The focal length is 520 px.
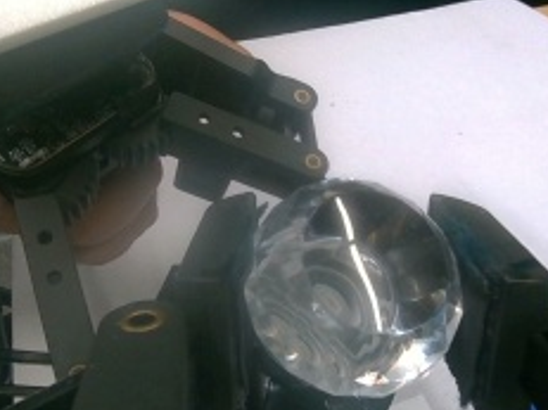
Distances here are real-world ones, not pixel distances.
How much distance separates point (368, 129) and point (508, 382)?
300mm

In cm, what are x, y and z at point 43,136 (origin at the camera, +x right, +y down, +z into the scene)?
(-5.4, -1.6, 12.6)

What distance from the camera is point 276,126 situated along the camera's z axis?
0.16 metres

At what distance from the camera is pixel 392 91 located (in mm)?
401

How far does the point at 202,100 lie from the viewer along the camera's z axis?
0.16 metres

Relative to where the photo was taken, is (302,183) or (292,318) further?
(302,183)

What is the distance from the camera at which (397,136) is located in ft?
1.17

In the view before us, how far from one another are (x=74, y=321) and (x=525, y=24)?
50.6 cm

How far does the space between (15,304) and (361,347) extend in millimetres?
233

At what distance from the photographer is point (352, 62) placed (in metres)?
0.44

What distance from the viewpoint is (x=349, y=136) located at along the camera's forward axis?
0.36 metres

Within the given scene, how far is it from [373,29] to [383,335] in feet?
1.49

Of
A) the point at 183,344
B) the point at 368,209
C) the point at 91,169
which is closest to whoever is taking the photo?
the point at 183,344

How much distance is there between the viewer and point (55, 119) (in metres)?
0.13

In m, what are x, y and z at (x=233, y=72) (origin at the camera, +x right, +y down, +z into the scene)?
(-0.011, -0.038, 0.151)

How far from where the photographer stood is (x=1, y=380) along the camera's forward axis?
114mm

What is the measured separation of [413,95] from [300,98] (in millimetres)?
263

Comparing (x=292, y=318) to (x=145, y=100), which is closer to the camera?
(x=292, y=318)

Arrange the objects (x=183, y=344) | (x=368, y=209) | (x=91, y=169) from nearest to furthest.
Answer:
1. (x=183, y=344)
2. (x=368, y=209)
3. (x=91, y=169)

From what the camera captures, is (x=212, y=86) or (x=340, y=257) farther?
(x=212, y=86)

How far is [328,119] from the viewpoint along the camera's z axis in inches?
14.67

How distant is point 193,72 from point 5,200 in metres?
0.06

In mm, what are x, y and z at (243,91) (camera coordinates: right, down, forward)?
(-9, -34, 155)
